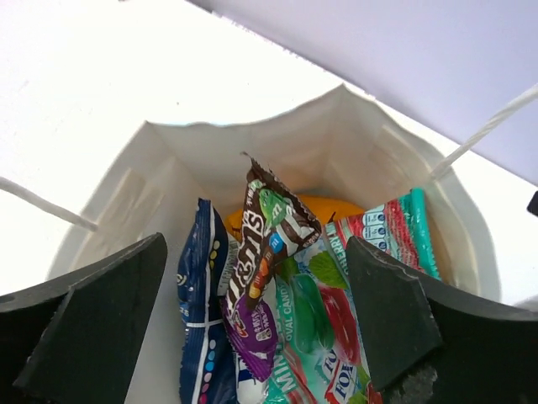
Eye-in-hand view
For this frame, decide whether the end effector is aligned with the bag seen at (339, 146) to within 20 mm. No.
How far is the fingertip position from the packet seen at (208, 258)? A rough figure will do. About 72 mm.
Is the bag still farther away than 180 mm along the line the tool tip is pointing? No.
